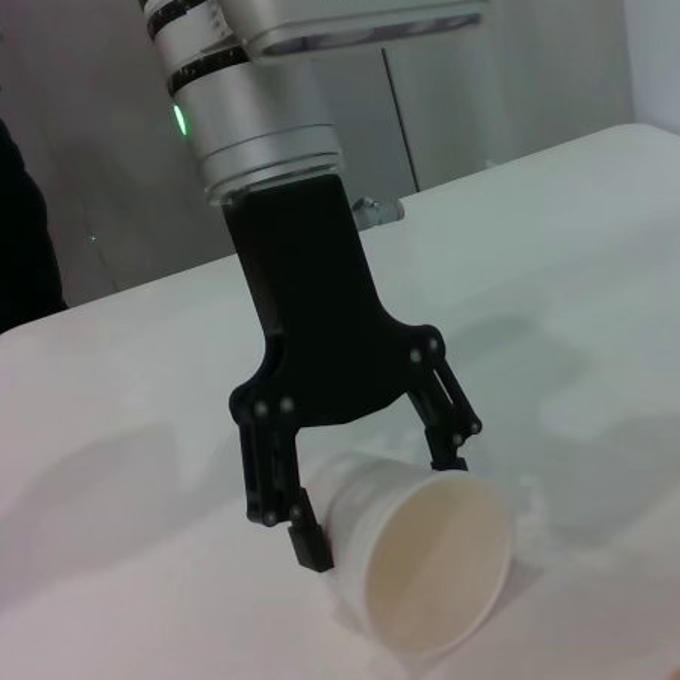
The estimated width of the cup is 7.3 centimetres.
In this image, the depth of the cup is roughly 34.0 centimetres.
